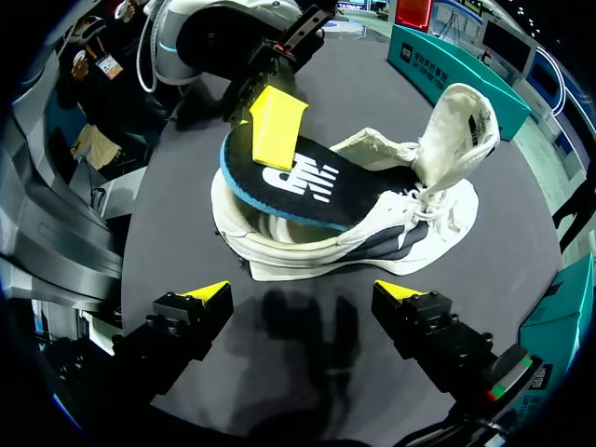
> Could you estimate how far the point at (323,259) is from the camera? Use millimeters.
about 136 mm
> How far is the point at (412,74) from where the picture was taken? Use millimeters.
about 363 mm
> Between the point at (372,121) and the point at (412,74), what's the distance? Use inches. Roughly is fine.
about 11 in
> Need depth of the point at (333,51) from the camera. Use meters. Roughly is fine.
about 0.48 m
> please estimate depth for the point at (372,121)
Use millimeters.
about 298 mm
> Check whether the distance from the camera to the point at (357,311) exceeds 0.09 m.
yes
